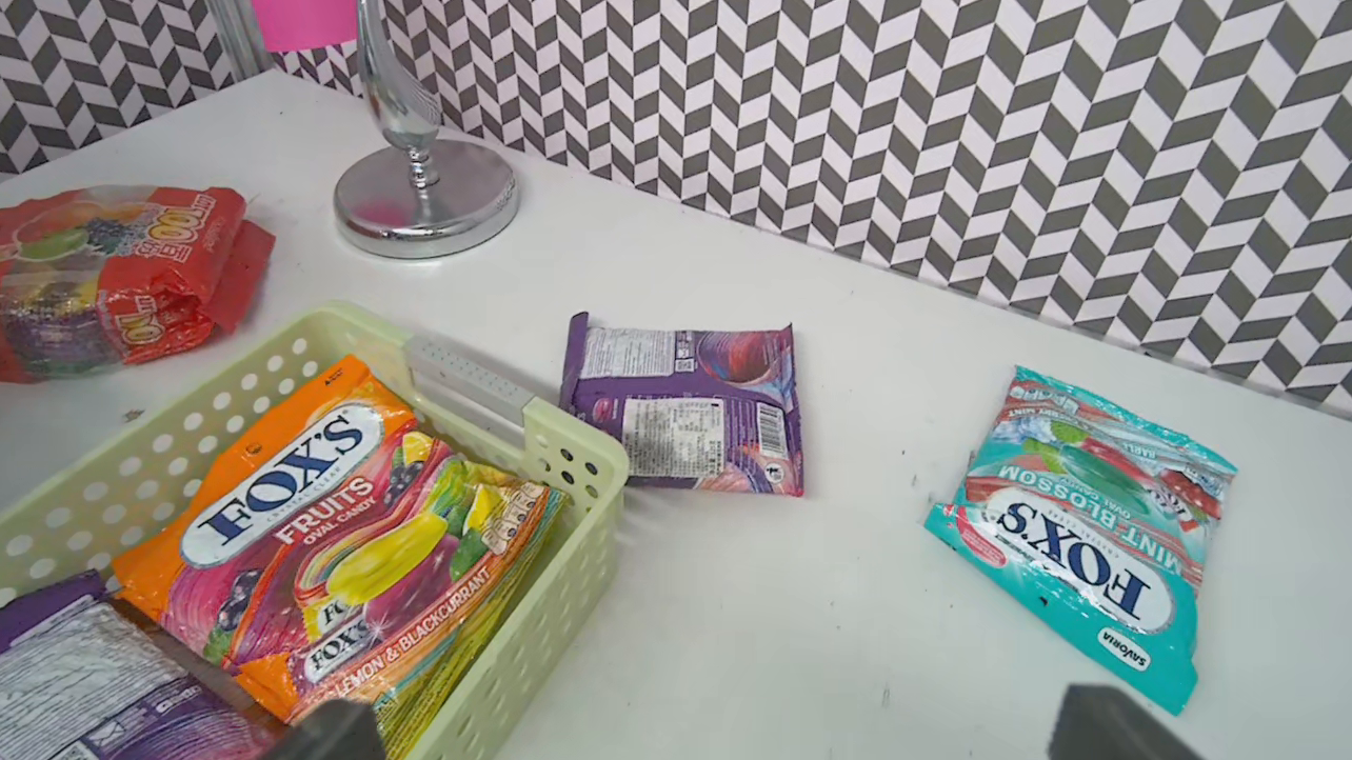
Input: Is the purple candy bag at pixel (695,396) less broad than 30 cm? Return a boolean.
Output: true
Input: Toward the basket at pixel (91,514): must the top orange bag at pixel (343,540) shift left or right in the frame?
Output: left
Input: To bring the top orange bag at pixel (343,540) to the purple candy bag at pixel (695,396), should the robot move it toward the left or the right side of the image?
Output: right
Input: Looking from the basket at pixel (91,514) in the image, is the purple candy bag at pixel (695,396) up or down?
Output: up
